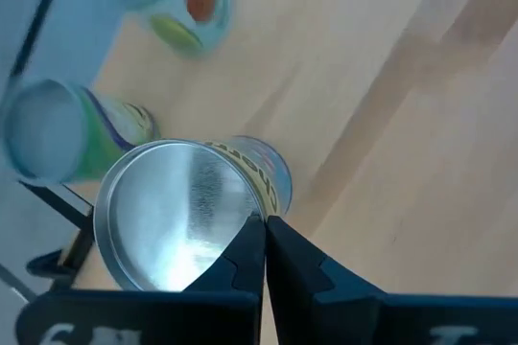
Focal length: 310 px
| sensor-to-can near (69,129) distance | 6.9 in |
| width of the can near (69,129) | 2.1 in |
